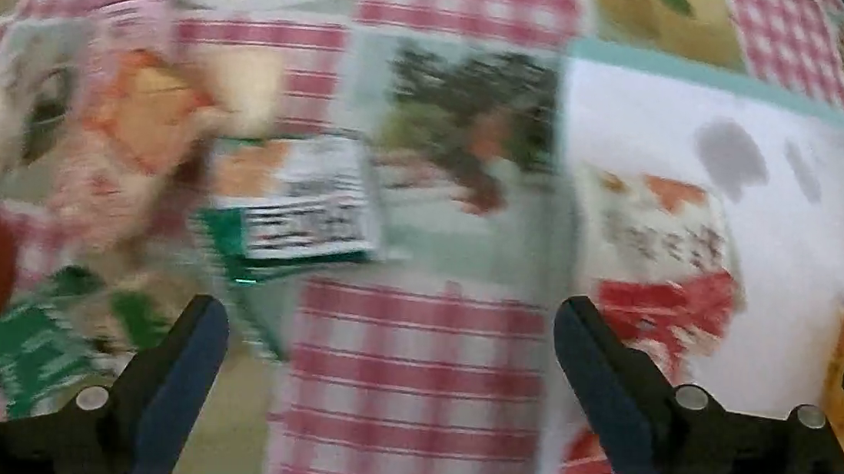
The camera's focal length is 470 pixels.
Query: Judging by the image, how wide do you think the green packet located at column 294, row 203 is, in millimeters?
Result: 67 mm
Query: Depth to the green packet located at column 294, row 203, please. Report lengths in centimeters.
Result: 17.0 cm
